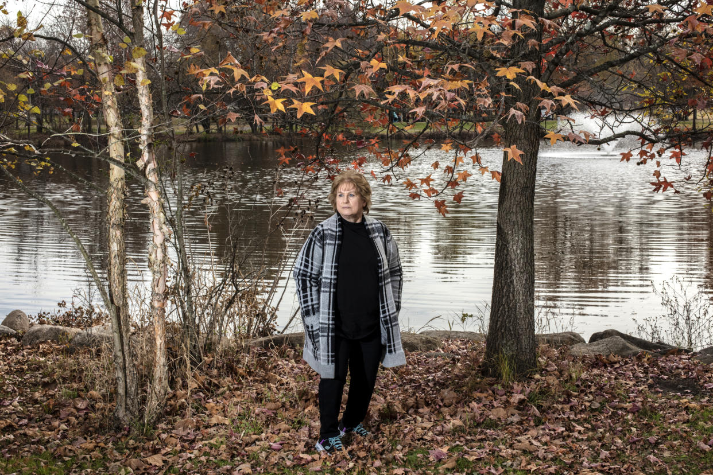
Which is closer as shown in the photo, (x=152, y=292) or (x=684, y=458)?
(x=684, y=458)

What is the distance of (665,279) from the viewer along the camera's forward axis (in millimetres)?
12289

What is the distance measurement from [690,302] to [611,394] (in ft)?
17.1

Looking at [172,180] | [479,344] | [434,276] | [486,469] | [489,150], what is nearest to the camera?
[486,469]

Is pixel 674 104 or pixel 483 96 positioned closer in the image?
pixel 483 96

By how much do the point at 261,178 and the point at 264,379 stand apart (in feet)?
74.3

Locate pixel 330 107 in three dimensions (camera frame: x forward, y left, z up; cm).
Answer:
(662, 25, 126)

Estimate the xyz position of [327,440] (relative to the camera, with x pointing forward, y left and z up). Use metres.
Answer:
(4.66, 0.20, -1.39)

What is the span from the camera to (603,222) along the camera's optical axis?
60.5ft

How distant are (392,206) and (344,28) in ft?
50.4

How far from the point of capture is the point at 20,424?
5230 mm

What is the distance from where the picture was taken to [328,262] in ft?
14.7

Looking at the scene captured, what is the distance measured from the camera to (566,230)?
1716 centimetres

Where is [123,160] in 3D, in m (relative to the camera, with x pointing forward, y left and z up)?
(5.05, 1.73, 0.57)

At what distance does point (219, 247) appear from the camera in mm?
15234

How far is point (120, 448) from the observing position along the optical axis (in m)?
4.93

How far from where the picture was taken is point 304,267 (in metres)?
4.55

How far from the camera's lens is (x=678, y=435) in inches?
189

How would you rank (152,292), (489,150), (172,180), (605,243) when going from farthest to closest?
1. (489,150)
2. (605,243)
3. (172,180)
4. (152,292)

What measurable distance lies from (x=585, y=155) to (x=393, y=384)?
41.3 m

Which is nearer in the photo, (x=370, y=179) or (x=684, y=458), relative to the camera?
(x=684, y=458)

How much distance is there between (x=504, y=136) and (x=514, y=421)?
249 centimetres

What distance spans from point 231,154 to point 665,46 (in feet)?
126
